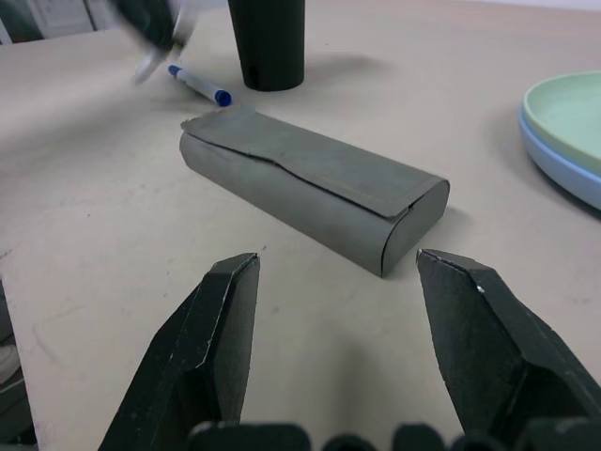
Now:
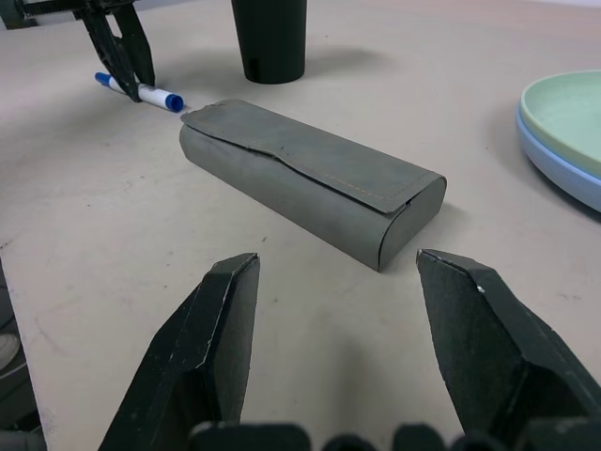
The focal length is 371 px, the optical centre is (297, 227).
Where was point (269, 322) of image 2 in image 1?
[271, 331]
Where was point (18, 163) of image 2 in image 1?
[18, 174]
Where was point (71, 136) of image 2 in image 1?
[72, 146]
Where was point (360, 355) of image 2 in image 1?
[364, 364]
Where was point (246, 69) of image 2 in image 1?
[245, 76]
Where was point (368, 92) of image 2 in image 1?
[368, 98]
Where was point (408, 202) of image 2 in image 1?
[410, 206]
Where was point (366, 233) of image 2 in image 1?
[368, 238]
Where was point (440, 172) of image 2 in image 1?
[443, 176]
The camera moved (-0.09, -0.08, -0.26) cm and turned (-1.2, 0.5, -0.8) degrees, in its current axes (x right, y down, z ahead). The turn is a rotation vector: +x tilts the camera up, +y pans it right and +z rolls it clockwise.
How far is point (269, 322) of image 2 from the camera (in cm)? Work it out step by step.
In image 1: (271, 331)
Lens distortion: small
Corrected for the turn = (271, 331) rotated by (1.2, -0.5, 0.8) degrees = (267, 322)
Disparity in x = 267 - 269 = -2 px, too small to triangulate
Depth ≈ 14.2 cm
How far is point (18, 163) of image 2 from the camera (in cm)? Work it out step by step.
In image 1: (18, 174)
Lens distortion: too large to triangulate
Depth ≈ 24.5 cm
